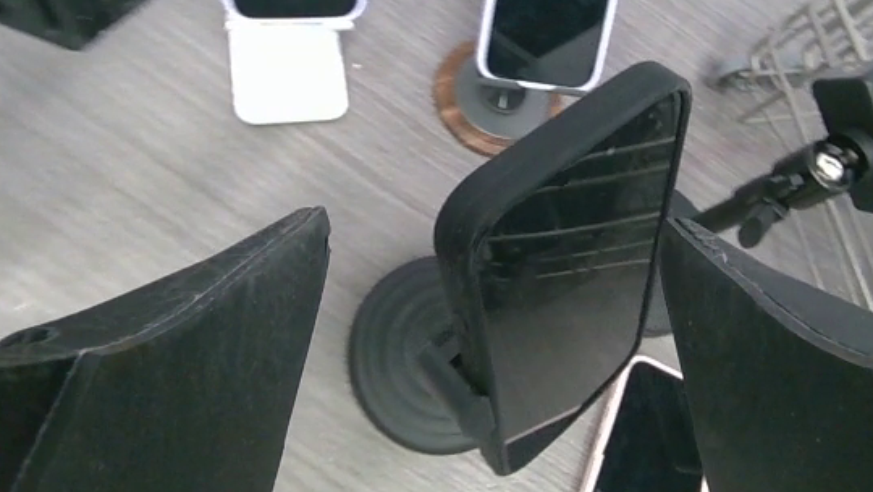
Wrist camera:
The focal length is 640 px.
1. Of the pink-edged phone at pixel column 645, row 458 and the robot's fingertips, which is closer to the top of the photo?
The robot's fingertips.
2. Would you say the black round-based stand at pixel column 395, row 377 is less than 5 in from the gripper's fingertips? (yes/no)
No.
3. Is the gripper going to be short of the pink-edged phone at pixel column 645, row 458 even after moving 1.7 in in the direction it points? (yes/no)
No.
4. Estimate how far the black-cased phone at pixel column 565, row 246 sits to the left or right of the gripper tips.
Right: 0.7 in.
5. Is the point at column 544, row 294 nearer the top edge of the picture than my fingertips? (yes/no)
No.
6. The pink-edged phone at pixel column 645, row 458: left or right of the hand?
Right.
